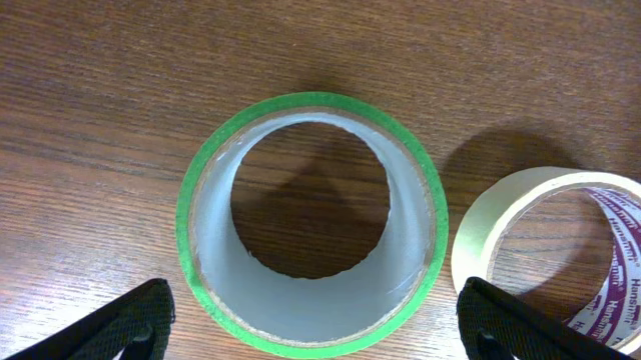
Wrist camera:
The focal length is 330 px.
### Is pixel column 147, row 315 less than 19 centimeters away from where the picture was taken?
Yes.

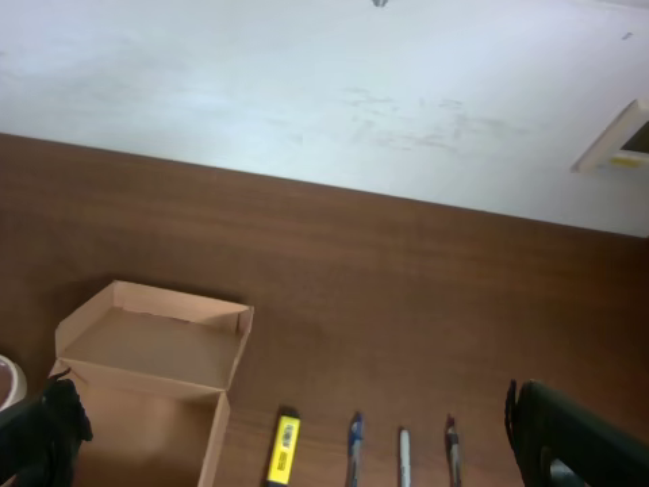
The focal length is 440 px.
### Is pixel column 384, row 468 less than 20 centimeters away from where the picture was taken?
No.

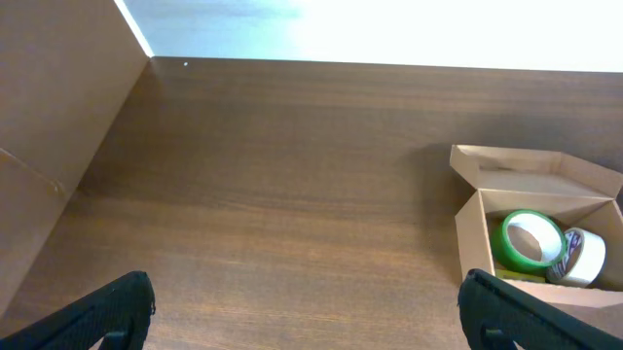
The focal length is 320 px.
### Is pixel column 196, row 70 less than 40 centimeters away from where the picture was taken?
No.

